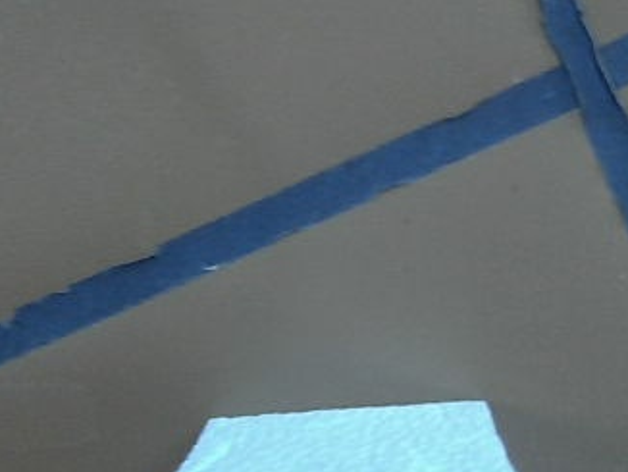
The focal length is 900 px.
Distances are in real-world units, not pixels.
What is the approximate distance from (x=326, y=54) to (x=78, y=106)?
53mm

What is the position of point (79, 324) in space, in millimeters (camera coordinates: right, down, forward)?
(-50, 19, 195)

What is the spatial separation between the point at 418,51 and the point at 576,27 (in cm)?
3.3

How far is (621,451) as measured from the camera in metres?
0.192

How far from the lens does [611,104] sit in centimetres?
18.3

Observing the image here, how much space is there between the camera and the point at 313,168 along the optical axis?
0.618 ft

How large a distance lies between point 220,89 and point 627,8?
0.086m

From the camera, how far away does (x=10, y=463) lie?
200mm

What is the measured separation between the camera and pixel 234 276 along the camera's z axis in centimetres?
19.2

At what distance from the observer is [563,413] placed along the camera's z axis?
19.1cm

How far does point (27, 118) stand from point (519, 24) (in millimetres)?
105

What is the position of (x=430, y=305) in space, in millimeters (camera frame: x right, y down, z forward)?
(25, 15, 190)

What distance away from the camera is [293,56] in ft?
0.610

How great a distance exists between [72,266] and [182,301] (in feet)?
0.080

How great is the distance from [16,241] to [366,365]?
7.9 cm

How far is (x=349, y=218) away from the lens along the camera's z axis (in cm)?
18.9

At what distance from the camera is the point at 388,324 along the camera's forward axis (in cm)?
19.1

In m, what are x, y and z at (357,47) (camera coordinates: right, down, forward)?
(0.009, -0.039, 0.185)
